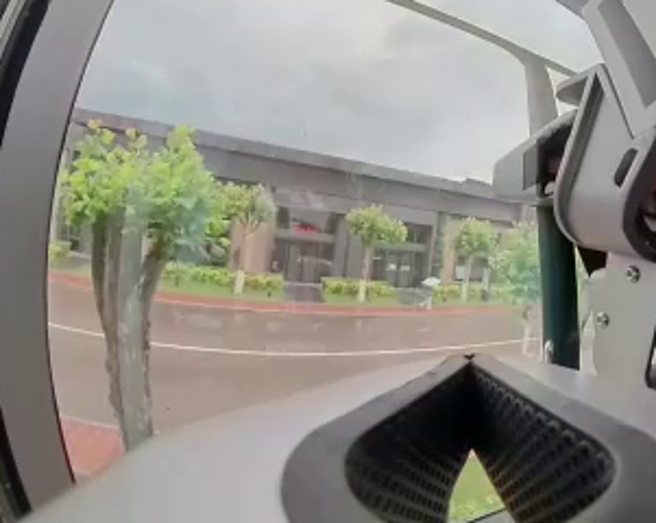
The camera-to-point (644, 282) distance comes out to 8.0 centimeters.
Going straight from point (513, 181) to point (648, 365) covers 10.2 centimeters.
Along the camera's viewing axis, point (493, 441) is 7.3 centimeters out.
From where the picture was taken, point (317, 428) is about 6.2 centimeters away.
